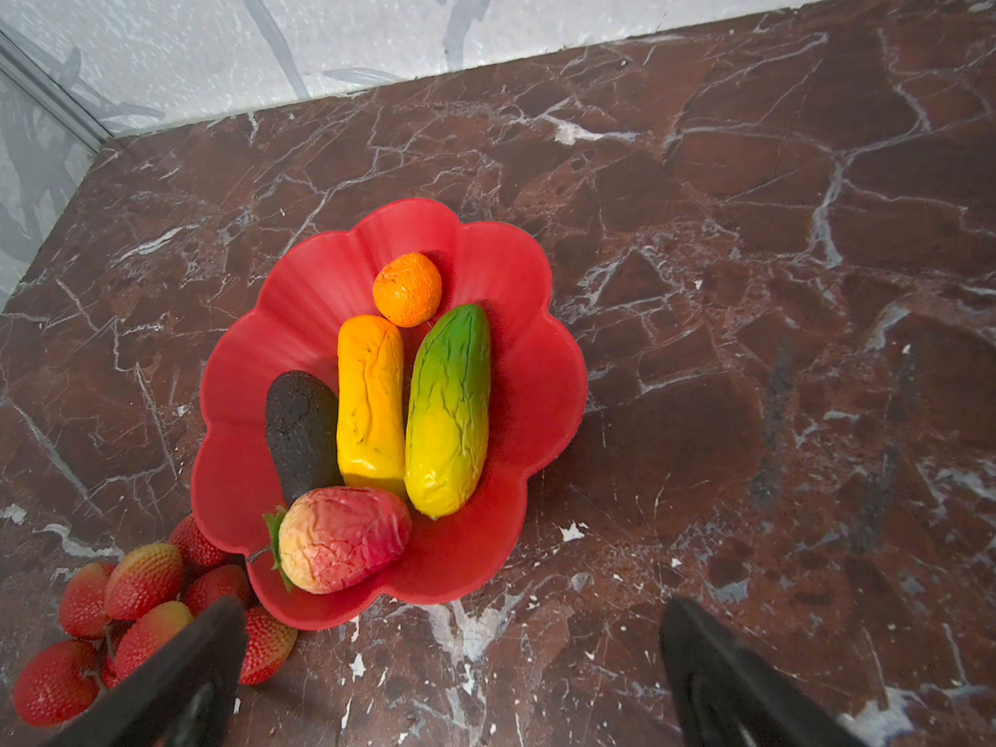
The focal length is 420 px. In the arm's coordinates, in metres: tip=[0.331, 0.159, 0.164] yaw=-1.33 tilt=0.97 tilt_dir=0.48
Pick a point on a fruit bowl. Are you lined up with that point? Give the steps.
Fruit bowl: at (490, 260)
Where the gripper would land, going straight down: (540, 605)
Error right in the image ≈ -0.007 m
Error up in the image ≈ 0.190 m
Image right, in the arm's axes = (cos(yaw), sin(yaw)) = (cos(-1.33), sin(-1.33)) = (0.238, -0.971)
Image up, in the arm's axes = (-sin(yaw), cos(yaw)) = (0.971, 0.238)
Move = error right × image right + error up × image up = -0.007 × (0.238, -0.971) + 0.190 × (0.971, 0.238) = (0.183, 0.052) m
Target = tip + move = (0.331, 0.159) + (0.183, 0.052) = (0.514, 0.211) m
Length of the move = √(0.183² + 0.052²) = 0.190 m
Lined up (within 0.02 m)? 0.190 ≥ 0.02, so no
